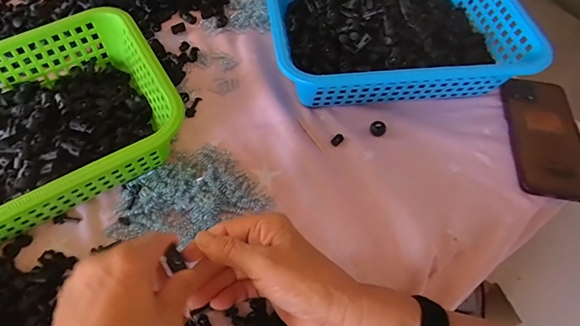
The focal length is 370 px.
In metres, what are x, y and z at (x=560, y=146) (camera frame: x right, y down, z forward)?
(0.303, -0.019, 0.445)

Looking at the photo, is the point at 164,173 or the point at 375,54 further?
the point at 375,54

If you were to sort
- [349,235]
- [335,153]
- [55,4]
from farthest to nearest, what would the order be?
[55,4]
[335,153]
[349,235]

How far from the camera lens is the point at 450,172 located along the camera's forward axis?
42.7 cm

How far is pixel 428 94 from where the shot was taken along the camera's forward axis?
460mm

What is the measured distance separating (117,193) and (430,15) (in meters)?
0.436

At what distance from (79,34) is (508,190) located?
51.3 centimetres

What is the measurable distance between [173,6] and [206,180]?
0.976ft

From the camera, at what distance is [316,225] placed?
0.390 meters

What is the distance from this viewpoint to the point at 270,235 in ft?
0.963

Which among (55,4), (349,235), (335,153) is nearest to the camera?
(349,235)

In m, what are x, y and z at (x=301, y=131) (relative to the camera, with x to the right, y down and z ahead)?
(0.012, -0.037, 0.434)

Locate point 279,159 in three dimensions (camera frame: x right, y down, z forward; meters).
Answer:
(-0.013, -0.004, 0.417)

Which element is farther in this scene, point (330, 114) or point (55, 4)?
point (55, 4)

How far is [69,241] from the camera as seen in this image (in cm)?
35.9

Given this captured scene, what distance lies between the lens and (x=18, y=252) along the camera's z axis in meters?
0.351

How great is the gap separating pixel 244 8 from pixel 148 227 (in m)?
0.347

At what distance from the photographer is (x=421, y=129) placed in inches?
17.68

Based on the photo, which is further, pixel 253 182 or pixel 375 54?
pixel 375 54

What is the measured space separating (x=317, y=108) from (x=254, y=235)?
0.675 feet

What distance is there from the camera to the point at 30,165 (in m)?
0.344

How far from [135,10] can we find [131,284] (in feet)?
1.385

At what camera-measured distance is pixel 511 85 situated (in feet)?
1.571
